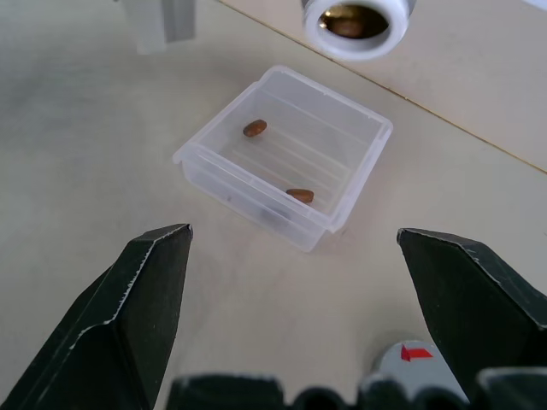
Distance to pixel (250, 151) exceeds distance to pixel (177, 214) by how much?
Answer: 0.039 m
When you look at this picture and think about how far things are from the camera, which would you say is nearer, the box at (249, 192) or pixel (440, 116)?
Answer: the box at (249, 192)
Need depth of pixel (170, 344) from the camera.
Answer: 0.082 m
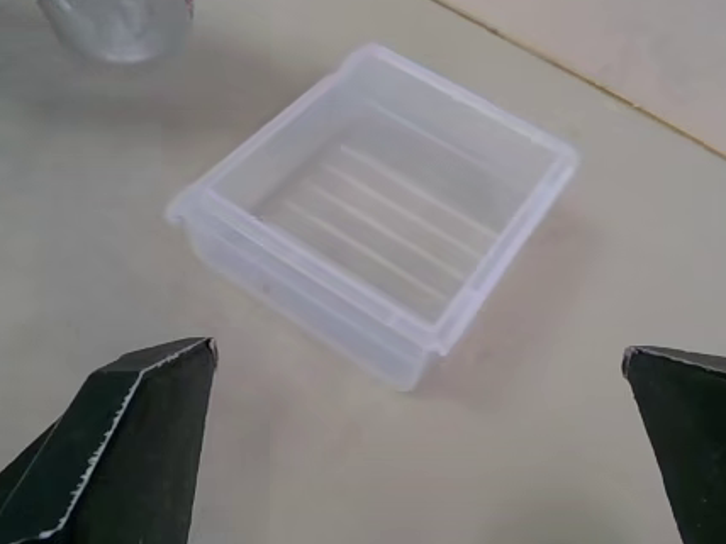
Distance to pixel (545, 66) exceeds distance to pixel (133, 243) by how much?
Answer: 0.102 m
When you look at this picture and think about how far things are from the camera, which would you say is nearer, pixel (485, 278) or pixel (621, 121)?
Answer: pixel (485, 278)
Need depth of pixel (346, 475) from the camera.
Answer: 0.203 m
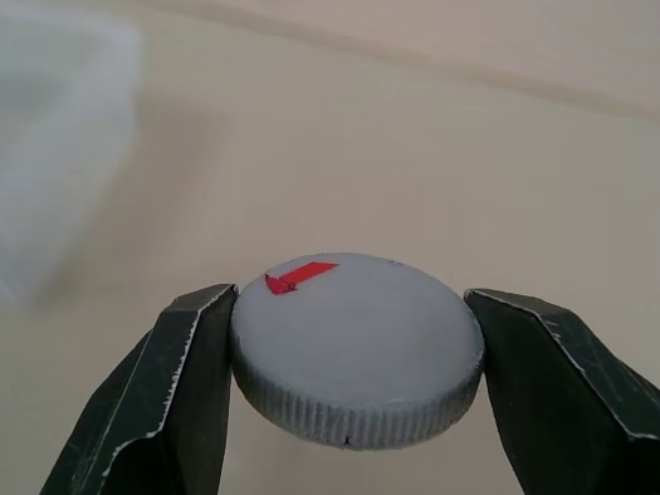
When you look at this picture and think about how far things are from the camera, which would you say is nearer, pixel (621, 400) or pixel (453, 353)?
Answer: pixel (621, 400)
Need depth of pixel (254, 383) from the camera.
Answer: 0.082 m
